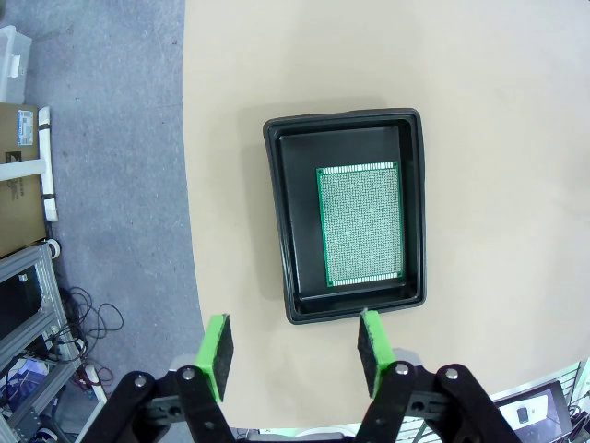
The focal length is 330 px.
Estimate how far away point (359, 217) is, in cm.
31.7
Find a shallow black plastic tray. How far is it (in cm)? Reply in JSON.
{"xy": [304, 143], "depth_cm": 29.8}
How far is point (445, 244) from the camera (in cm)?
33.0
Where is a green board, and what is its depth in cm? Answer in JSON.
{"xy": [361, 212], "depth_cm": 31.6}
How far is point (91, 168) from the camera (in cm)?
113.4
